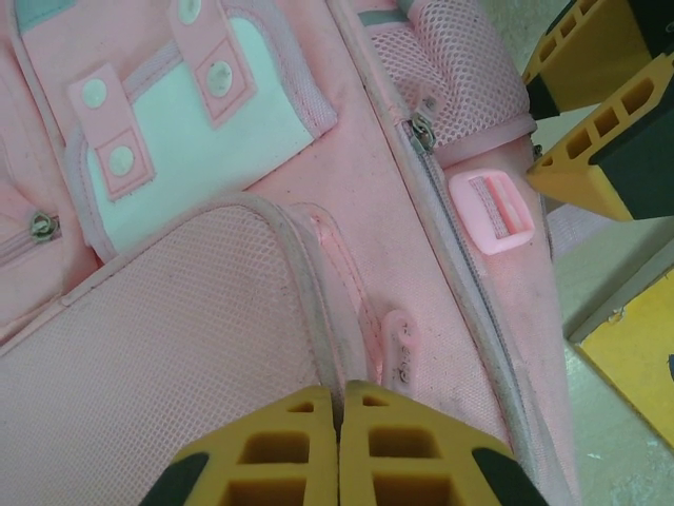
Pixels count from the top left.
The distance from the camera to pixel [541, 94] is 0.165 metres.
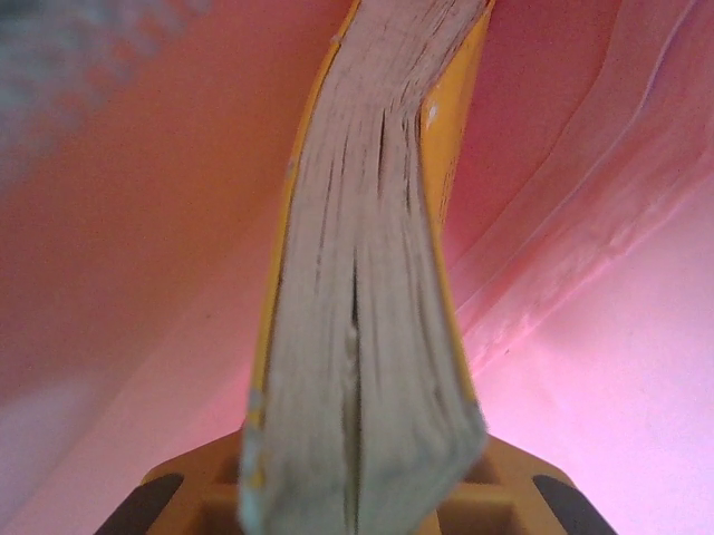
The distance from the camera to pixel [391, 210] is 0.073 metres.
